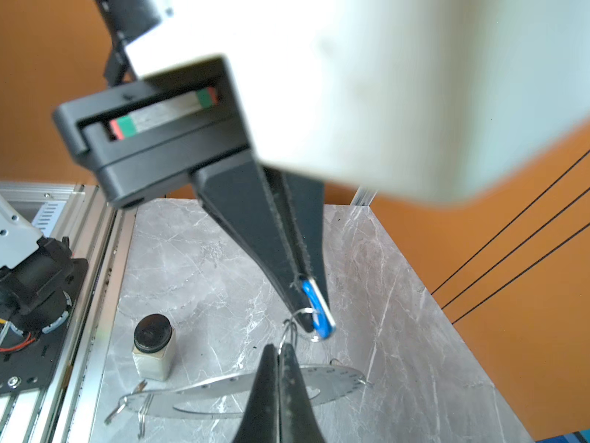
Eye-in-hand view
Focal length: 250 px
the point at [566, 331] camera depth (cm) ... 45.1
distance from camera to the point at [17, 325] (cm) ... 31.7
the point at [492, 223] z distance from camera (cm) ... 54.4
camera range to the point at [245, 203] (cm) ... 8.0
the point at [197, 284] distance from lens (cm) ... 48.0
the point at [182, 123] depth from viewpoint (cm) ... 6.9
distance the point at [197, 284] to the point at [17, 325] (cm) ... 25.0
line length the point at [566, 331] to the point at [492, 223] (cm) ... 19.5
